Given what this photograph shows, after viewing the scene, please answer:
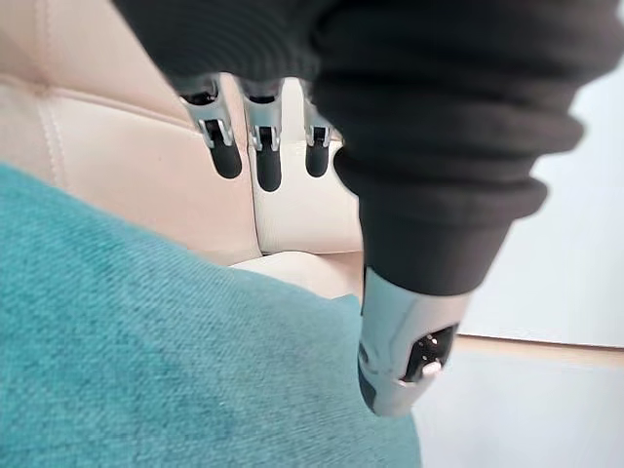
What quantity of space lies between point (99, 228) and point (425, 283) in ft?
0.28

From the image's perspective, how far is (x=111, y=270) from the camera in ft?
0.26

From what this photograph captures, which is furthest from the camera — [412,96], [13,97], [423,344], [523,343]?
[523,343]

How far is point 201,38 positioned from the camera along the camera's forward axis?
6.2 centimetres

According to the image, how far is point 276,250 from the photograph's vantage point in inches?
26.06

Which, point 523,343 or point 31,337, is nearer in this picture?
point 31,337

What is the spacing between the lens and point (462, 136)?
47mm

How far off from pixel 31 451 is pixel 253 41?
91 millimetres

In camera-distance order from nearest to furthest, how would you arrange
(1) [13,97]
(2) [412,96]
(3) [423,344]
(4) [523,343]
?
1. (2) [412,96]
2. (3) [423,344]
3. (1) [13,97]
4. (4) [523,343]

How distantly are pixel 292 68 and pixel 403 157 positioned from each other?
3.2cm

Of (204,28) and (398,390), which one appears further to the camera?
(398,390)

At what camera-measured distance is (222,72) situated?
71 mm

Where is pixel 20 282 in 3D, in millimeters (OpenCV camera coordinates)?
(-64, 8, 62)

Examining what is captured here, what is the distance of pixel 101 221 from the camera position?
0.275 feet

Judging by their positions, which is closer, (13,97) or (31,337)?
(31,337)

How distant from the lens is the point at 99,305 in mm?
73

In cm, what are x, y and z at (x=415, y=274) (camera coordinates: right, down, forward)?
(2.0, 0.7, 6.1)

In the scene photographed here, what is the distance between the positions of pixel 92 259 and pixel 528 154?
10.0cm

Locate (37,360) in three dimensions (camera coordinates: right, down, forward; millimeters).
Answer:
(-58, 24, 61)

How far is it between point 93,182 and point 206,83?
0.21m

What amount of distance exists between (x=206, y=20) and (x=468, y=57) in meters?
0.05

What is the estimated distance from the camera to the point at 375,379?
84mm

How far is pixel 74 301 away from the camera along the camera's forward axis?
0.227ft
